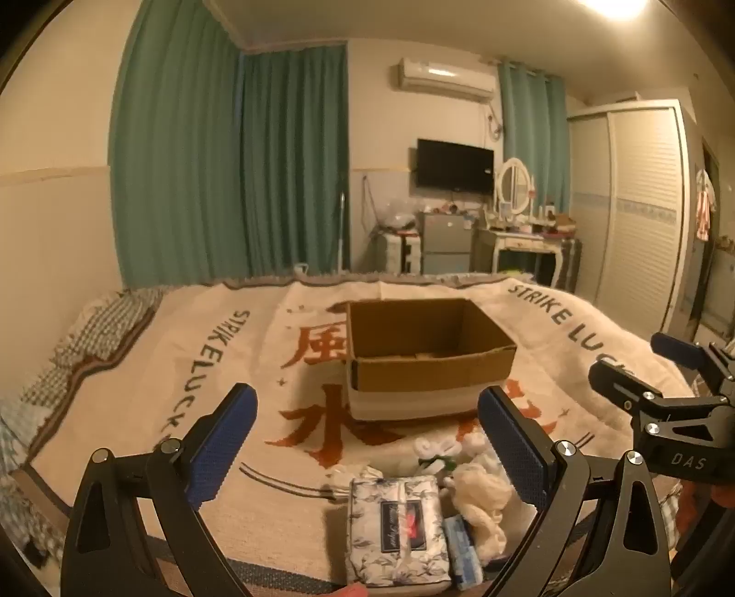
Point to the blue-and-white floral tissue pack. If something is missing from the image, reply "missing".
(x=398, y=528)
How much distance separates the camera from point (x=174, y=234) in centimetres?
119.0
